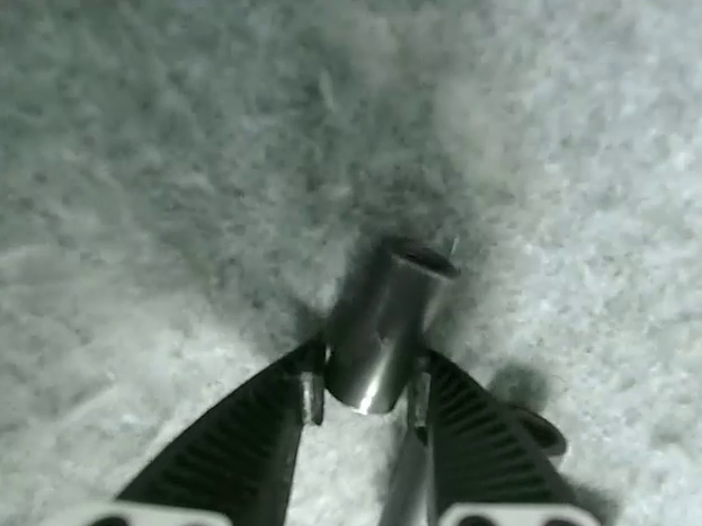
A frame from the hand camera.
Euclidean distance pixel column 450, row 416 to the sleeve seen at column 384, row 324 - 0.02 metres
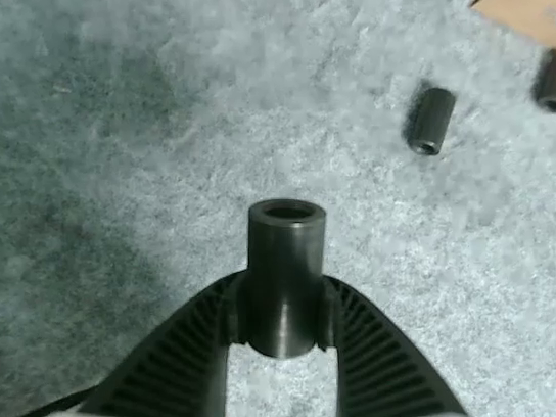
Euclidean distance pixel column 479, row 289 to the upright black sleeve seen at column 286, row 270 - 0.19 metres
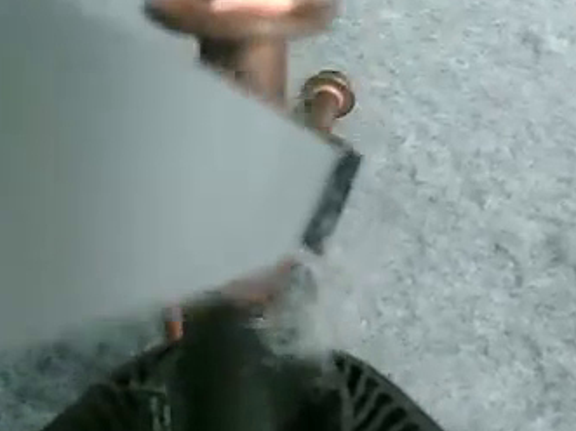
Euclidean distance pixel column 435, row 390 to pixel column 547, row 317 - 0.06 metres
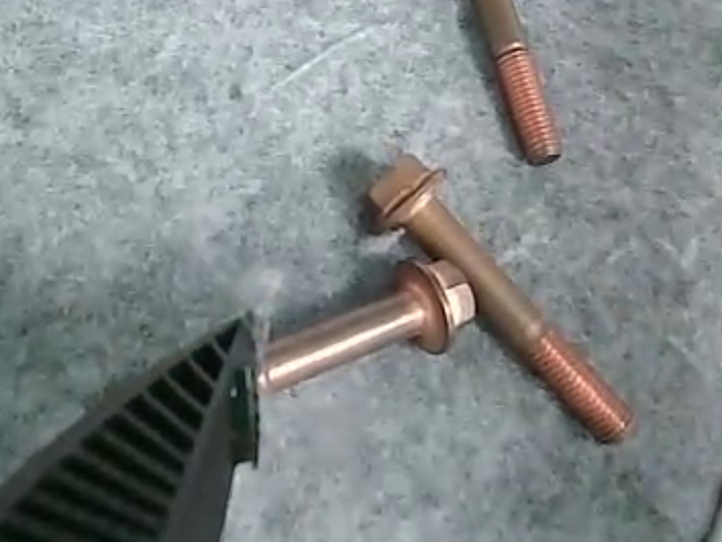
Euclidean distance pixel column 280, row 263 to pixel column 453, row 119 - 0.06 metres
